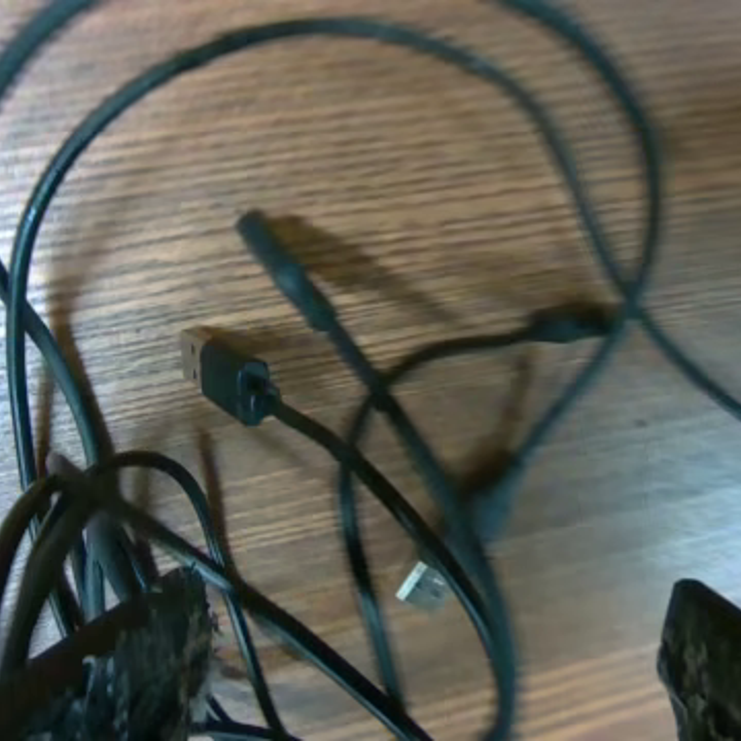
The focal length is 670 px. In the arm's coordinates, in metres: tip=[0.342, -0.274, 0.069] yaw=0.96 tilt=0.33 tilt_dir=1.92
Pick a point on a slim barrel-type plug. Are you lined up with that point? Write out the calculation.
Slim barrel-type plug: at (283, 262)
Where the gripper would land: (381, 443)
Gap right in the image ≈ -0.024 m
Gap up in the image ≈ 0.046 m
Image right, in the arm's axes = (cos(yaw), sin(yaw)) = (cos(0.96), sin(0.96)) = (0.574, 0.819)
Image up, in the arm's axes = (-sin(yaw), cos(yaw)) = (-0.819, 0.574)
Move = gap right · image right + gap up · image up = -0.024 · (0.574, 0.819) + 0.046 · (-0.819, 0.574) = (-0.051, 0.007) m
Target = tip + move = (0.342, -0.274) + (-0.051, 0.007) = (0.291, -0.267) m
Length of the move = √((-0.051)² + 0.007²) = 0.051 m
Lined up (within 0.02 m)? 0.051 ≥ 0.02, so no
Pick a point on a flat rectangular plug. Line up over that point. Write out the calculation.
Flat rectangular plug: at (213, 371)
Where the gripper would land: (381, 443)
Gap right in the image ≈ -0.041 m
Gap up in the image ≈ 0.020 m
Image right, in the arm's axes = (cos(yaw), sin(yaw)) = (cos(0.96), sin(0.96)) = (0.574, 0.819)
Image up, in the arm's axes = (-sin(yaw), cos(yaw)) = (-0.819, 0.574)
Move = gap right · image right + gap up · image up = -0.041 · (0.574, 0.819) + 0.020 · (-0.819, 0.574) = (-0.040, -0.022) m
Target = tip + move = (0.342, -0.274) + (-0.040, -0.022) = (0.302, -0.296) m
Length of the move = √((-0.040)² + (-0.022)²) = 0.046 m
Lined up to begin with (within 0.02 m)? 0.046 ≥ 0.02, so no
